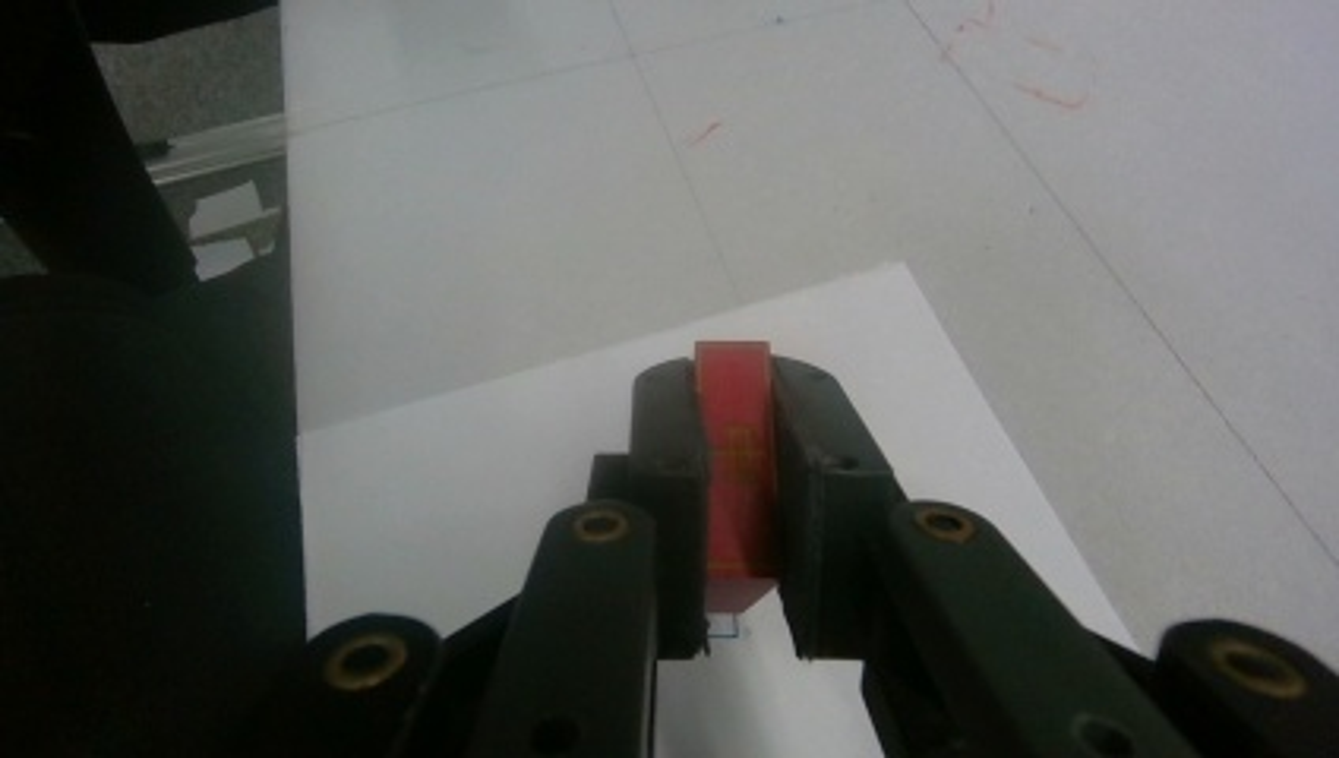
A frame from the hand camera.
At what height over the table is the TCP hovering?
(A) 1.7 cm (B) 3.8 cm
(B)
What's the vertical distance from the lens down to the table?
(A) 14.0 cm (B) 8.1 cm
(A)
